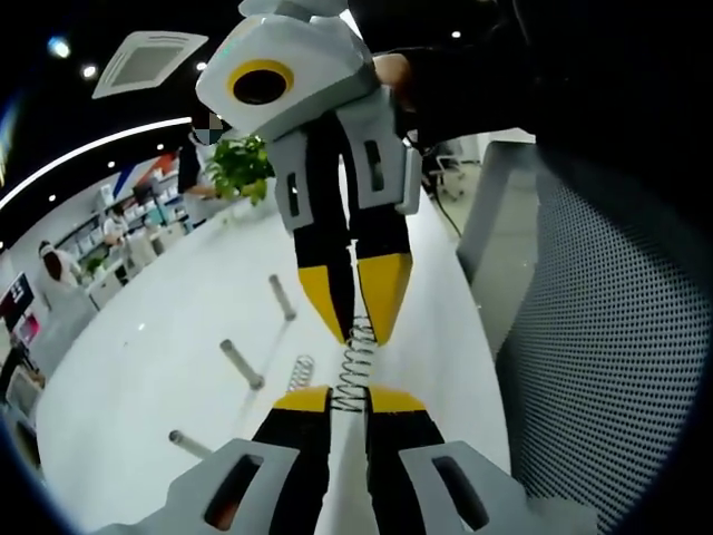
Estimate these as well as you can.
* **sensor-to-spot at pixel column 241, row 239 distance:** 62.7 centimeters.
* **the spot at pixel column 302, row 441 depth (from camera):** 5.9 centimeters.
* **depth to the spot at pixel column 550, row 213:** 15.3 centimeters.
* **depth to the spot at pixel column 484, row 181:** 26.3 centimeters.
* **Euclidean the spot at pixel column 519, row 383–the spot at pixel column 550, row 213:** 15.4 centimeters.
